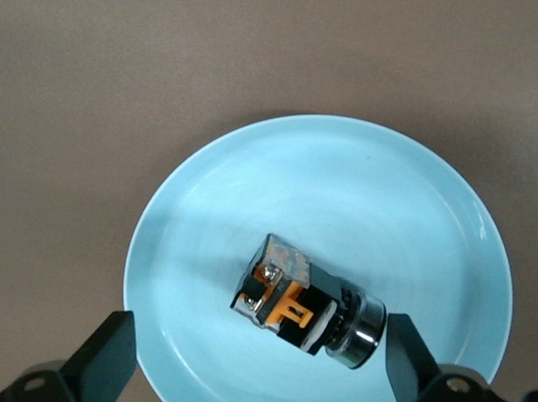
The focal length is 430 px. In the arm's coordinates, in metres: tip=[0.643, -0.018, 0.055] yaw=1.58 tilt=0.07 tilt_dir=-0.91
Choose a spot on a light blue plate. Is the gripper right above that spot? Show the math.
Light blue plate: at (351, 191)
Going straight down, the gripper lands at: (266, 310)
Error right in the picture ≈ 0.039 m
Error up in the picture ≈ 0.048 m
Picture right, in the arm's axes = (cos(yaw), sin(yaw)) = (cos(1.58), sin(1.58)) = (-0.009, 1.000)
Picture up, in the arm's axes = (-sin(yaw), cos(yaw)) = (-1.000, -0.009)
Move = error right * picture right + error up * picture up = 0.039 * (-0.009, 1.000) + 0.048 * (-1.000, -0.009) = (-0.048, 0.039) m
Goal = tip + move = (0.643, -0.018) + (-0.048, 0.039) = (0.595, 0.021) m
Distance to move = sqrt((-0.048)^2 + 0.039^2) = 0.062 m
Lined up (within 0.02 m)? 0.062 >= 0.02, so no
